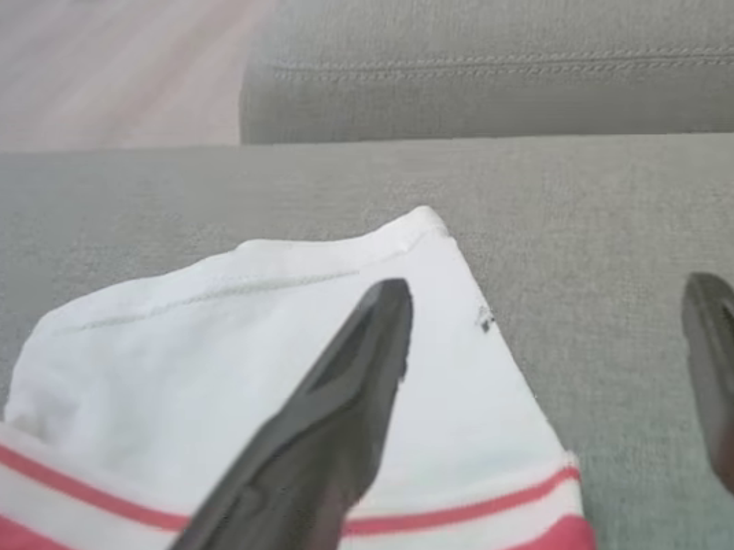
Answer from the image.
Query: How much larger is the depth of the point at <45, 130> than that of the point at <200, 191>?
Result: ~37.7 inches
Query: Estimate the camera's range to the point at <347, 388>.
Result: ~3.5 inches
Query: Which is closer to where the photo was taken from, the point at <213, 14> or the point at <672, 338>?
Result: the point at <672, 338>
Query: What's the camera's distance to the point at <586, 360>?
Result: ~7.0 inches
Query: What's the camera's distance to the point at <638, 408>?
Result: ~6.4 inches
